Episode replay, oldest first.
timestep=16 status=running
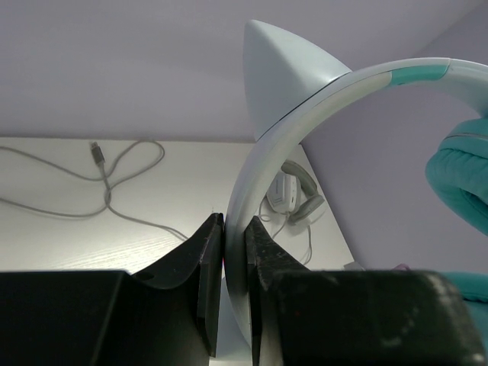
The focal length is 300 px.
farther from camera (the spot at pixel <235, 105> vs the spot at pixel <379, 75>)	The spot at pixel <235, 105>
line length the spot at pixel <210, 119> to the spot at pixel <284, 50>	60 cm
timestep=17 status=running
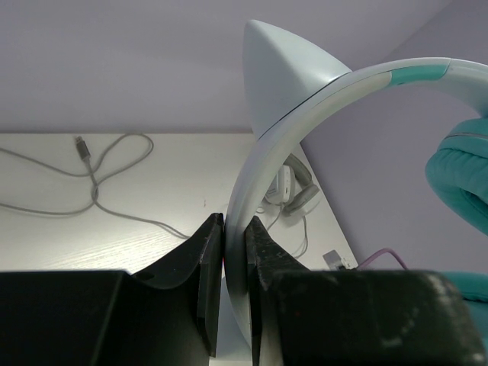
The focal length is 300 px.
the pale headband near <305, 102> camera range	11 cm
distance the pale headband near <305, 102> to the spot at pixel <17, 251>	50 cm
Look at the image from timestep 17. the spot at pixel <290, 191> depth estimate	74 cm
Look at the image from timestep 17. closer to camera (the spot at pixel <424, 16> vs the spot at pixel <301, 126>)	The spot at pixel <301, 126>
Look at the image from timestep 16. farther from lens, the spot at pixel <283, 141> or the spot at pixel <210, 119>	The spot at pixel <210, 119>
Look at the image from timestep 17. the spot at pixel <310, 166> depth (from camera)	100 cm
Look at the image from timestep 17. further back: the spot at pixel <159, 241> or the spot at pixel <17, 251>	The spot at pixel <159, 241>
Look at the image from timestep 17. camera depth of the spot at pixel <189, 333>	7 cm
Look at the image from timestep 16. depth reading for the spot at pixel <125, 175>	60 cm
